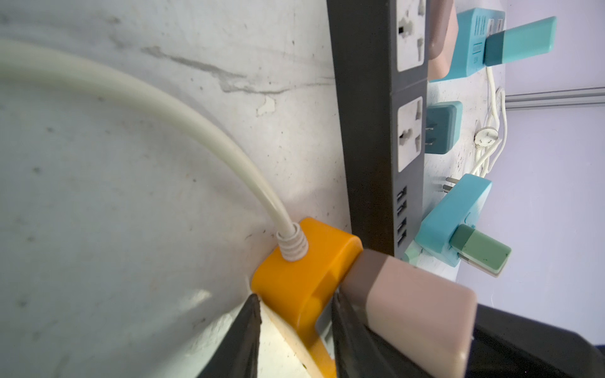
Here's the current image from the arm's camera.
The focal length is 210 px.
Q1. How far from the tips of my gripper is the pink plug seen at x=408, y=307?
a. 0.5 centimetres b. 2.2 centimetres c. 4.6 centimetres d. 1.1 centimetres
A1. c

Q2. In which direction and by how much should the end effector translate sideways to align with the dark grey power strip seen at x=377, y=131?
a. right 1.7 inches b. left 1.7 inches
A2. a

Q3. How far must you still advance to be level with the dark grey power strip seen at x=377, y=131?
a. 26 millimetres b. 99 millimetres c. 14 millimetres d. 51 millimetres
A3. d

